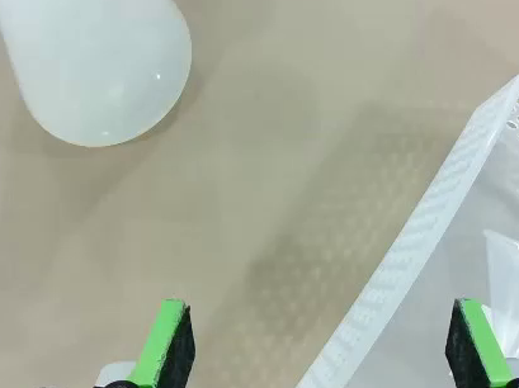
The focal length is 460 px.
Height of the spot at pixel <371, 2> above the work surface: 0.0 cm
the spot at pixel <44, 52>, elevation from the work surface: 9.6 cm
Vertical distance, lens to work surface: 26.1 cm
